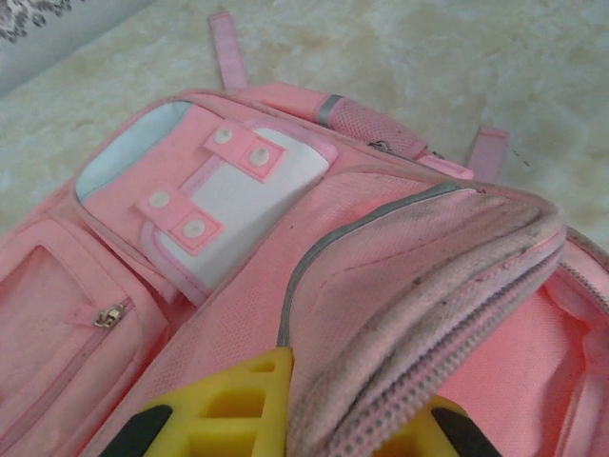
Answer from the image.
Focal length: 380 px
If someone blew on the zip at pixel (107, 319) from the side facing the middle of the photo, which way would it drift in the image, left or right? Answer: left
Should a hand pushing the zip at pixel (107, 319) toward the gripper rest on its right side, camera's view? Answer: no
